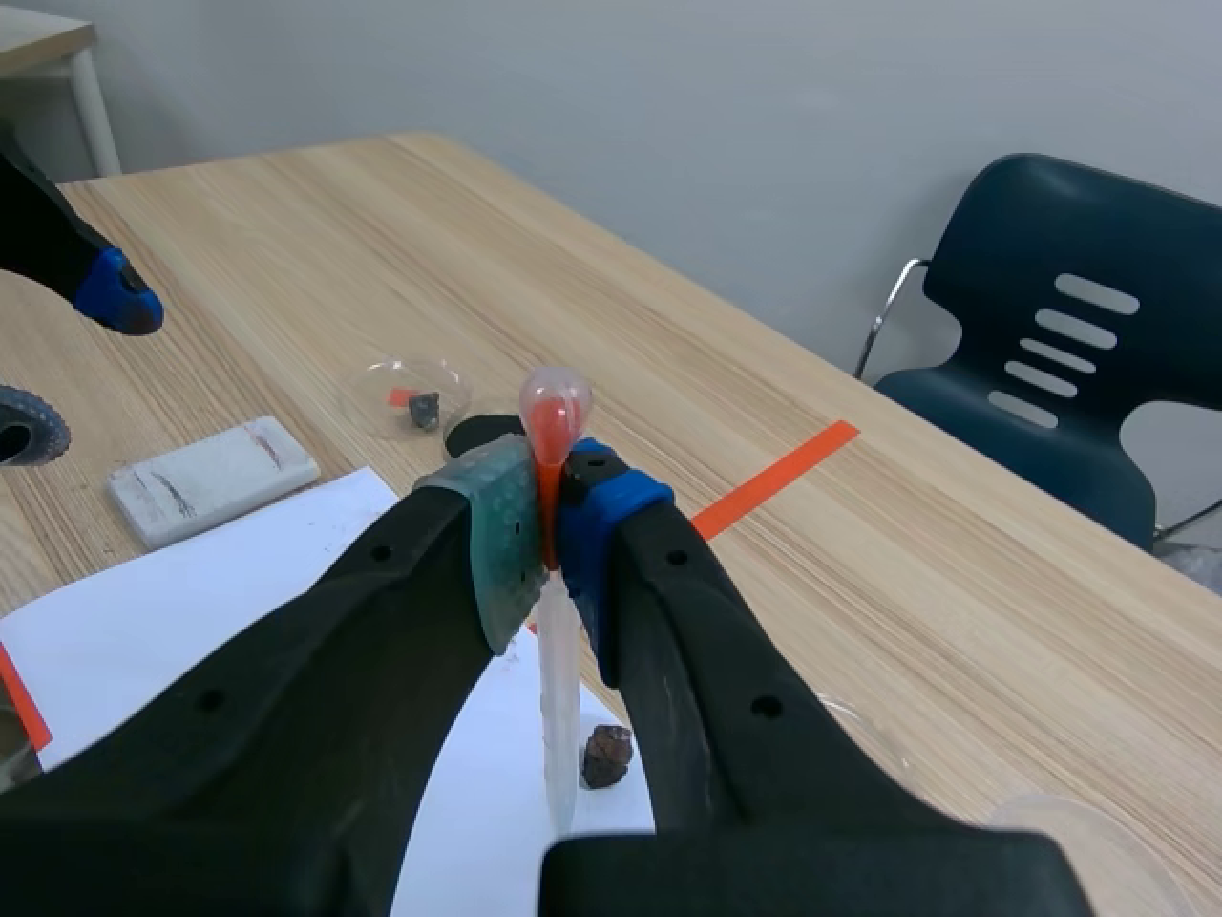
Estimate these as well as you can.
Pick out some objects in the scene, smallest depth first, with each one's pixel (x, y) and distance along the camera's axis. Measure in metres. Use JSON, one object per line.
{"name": "small dark gray stone", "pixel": [608, 753], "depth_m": 0.347}
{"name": "white sheet of paper", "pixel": [92, 652], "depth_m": 0.361}
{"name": "clear petri dish", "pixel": [888, 753], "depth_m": 0.389}
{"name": "white rectangular block", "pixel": [216, 480], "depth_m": 0.442}
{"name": "small dark gray stone", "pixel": [422, 407], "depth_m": 0.512}
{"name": "clear petri dish", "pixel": [392, 398], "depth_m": 0.544}
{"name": "dark blue plastic chair", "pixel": [1081, 297], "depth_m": 0.990}

